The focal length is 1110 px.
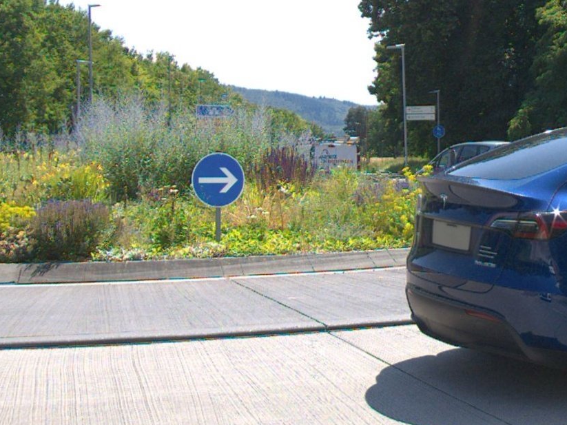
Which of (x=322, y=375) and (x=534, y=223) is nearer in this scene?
(x=534, y=223)

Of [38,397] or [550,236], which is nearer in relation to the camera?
[550,236]

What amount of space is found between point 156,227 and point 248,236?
1404mm

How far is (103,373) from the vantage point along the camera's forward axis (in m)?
7.35

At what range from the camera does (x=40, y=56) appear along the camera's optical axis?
79.6 metres

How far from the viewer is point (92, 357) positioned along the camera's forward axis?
7929mm

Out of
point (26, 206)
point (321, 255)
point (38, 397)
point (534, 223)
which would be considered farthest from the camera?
point (26, 206)

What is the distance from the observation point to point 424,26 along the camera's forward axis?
55.9 meters

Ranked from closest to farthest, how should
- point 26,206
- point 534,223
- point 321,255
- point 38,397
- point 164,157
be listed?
1. point 534,223
2. point 38,397
3. point 321,255
4. point 26,206
5. point 164,157

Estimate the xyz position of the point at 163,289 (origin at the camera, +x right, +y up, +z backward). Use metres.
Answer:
(-1.11, -0.68, -10.70)

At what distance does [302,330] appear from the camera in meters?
8.54

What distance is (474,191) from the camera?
6.24 meters

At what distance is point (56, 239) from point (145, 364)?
13.8ft

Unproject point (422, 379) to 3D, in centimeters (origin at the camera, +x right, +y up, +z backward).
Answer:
(87, -99, -696)

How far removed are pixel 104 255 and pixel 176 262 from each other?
723 mm

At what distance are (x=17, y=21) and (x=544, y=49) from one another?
3704 centimetres

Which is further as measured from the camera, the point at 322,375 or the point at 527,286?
the point at 322,375

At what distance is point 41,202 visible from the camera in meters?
14.2

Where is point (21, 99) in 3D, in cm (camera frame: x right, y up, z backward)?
(-1768, 740, -7813)

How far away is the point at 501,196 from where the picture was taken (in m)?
6.15

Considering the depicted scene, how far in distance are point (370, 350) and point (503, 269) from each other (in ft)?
6.68

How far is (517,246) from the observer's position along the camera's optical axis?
237 inches

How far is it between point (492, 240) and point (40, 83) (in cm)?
7514
